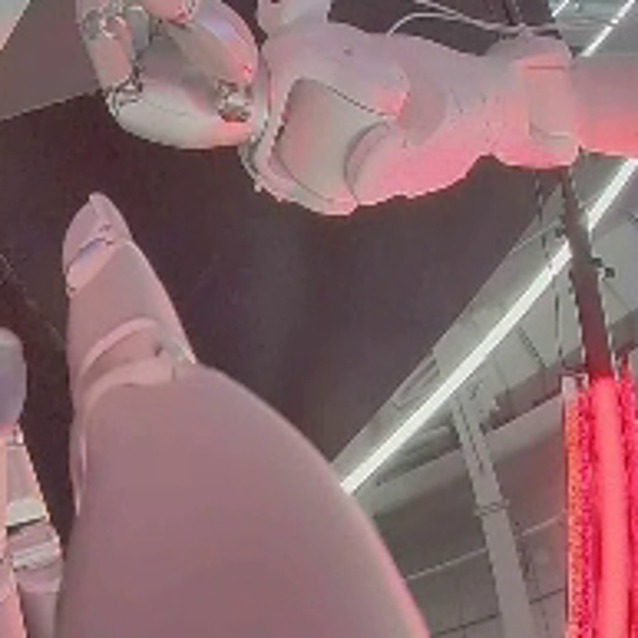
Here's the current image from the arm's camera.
Which of the point at (266, 328) and the point at (404, 504) is at the greater distance from the camera? Reply in plain English.
My answer is the point at (404, 504).
depth from camera for the point at (348, 262)
Reply in plain English.
Roughly 129 cm.
Which of the point at (4, 28) and the point at (325, 292) is at the greater distance from the camera? Reply in plain English.
Looks like the point at (325, 292).
How far off is the point at (319, 428) from whoever took this picture? Reply in plain English.
The camera is 135 cm from the point at (319, 428).
